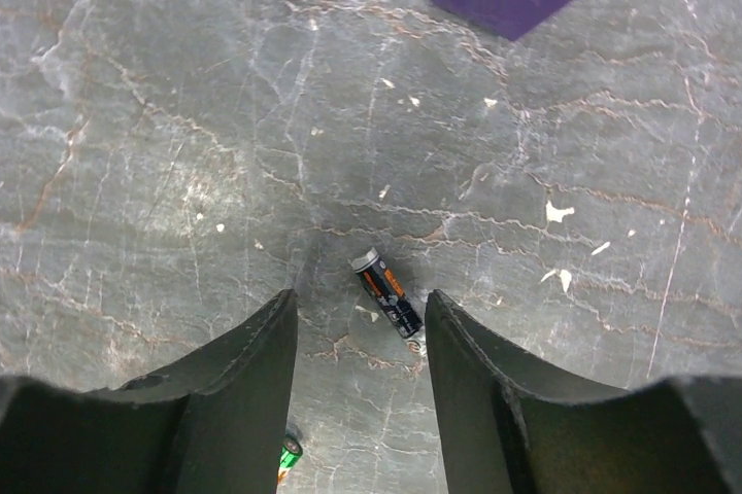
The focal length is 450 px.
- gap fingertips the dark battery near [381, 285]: 0.8 centimetres
